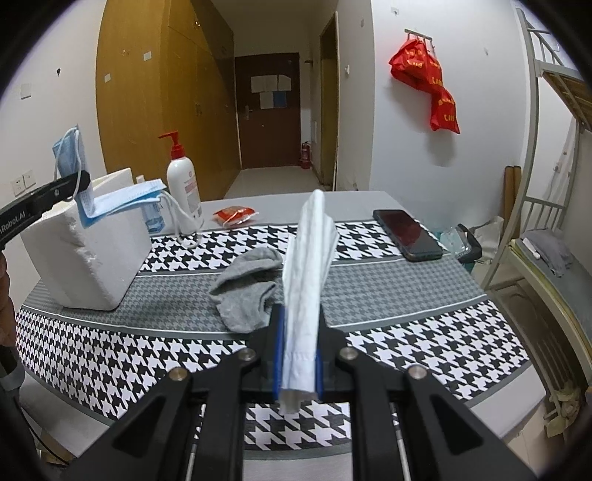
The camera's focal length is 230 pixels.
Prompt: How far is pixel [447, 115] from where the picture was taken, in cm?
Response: around 95.7 centimeters

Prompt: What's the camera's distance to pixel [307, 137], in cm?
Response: around 349.4 centimeters

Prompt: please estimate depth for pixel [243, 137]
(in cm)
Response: around 341.7 centimeters

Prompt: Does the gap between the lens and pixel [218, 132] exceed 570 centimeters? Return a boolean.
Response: false

